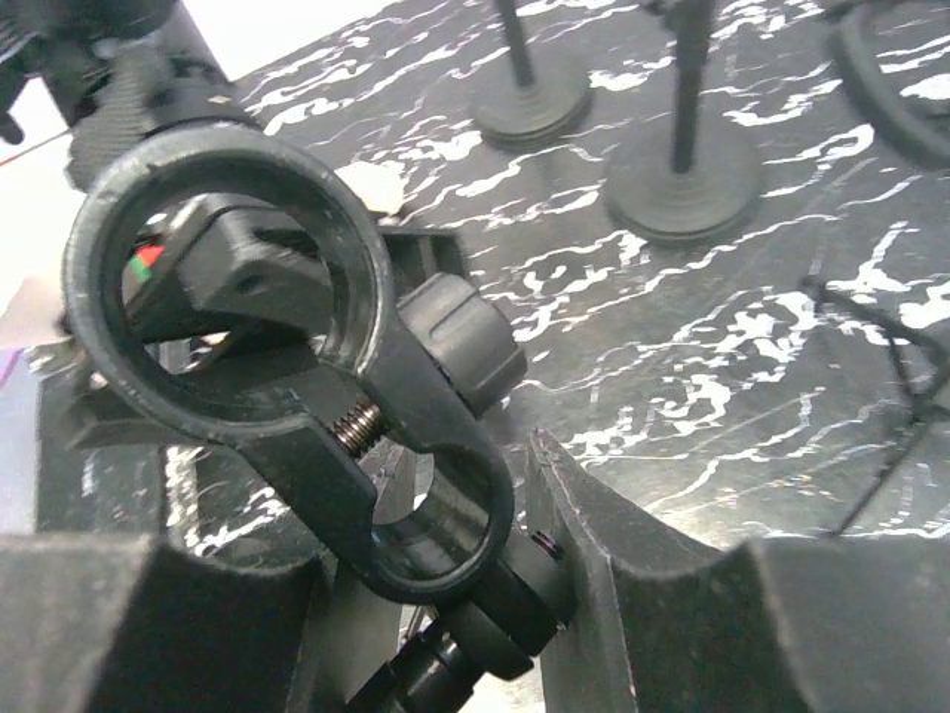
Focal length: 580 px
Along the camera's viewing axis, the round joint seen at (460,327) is 9.1 centimetres out.
